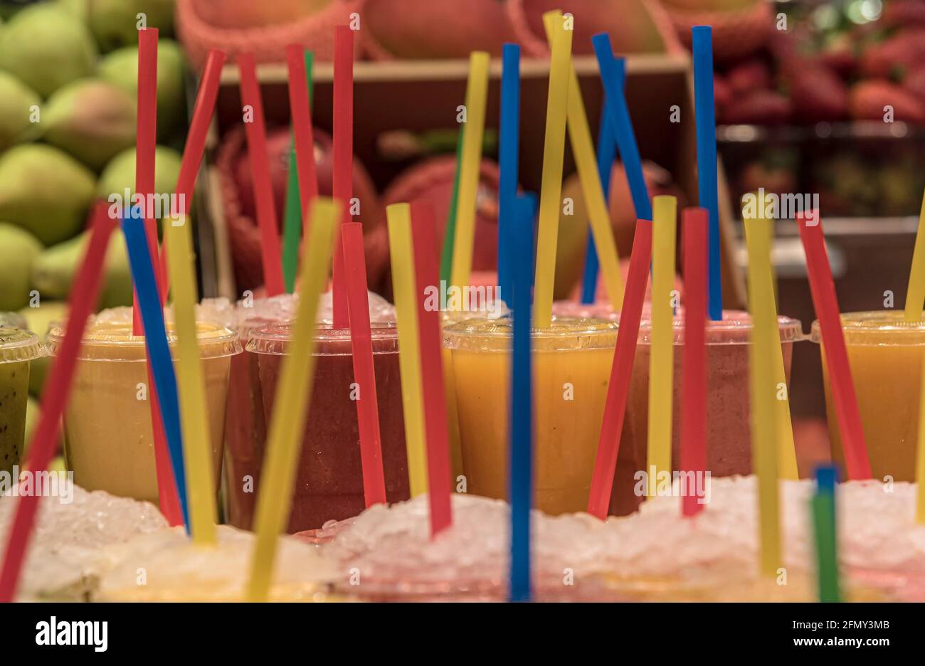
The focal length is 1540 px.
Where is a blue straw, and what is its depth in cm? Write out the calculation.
Pixel: (520, 403)
Endpoints: (520, 600), (526, 195)
Apparent span = √((526 - 520)² + (600 - 195)²) = 405 px
Real span ≈ 15.4 cm
Distance from the camera = focal length × real span / apparent span = 1540 × 15.4 / 405 = 58.6 cm
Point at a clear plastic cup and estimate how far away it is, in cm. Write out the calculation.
Pixel: (336, 421)
Endpoints: (324, 324), (349, 517)
Apparent span = √((349 - 324)² + (517 - 324)²) = 195 px
Real span ≈ 9.9 cm
Distance from the camera = focal length × real span / apparent span = 1540 × 9.9 / 195 = 78.2 cm
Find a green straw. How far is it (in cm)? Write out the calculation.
Pixel: (452, 218)
Endpoints: (446, 282), (462, 125)
Apparent span = √((462 - 446)² + (282 - 125)²) = 158 px
Real span ≈ 10.3 cm
Distance from the camera = focal length × real span / apparent span = 1540 × 10.3 / 158 = 100.4 cm
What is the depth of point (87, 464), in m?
0.780
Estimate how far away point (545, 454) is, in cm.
76.1
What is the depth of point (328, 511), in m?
0.785
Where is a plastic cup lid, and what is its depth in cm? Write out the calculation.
Pixel: (133, 344)
Endpoints: (46, 342), (239, 341)
Apparent span = √((239 - 46)² + (342 - 341)²) = 193 px
Real span ≈ 9.7 cm
Distance from the camera = focal length × real span / apparent span = 1540 × 9.7 / 193 = 77.4 cm
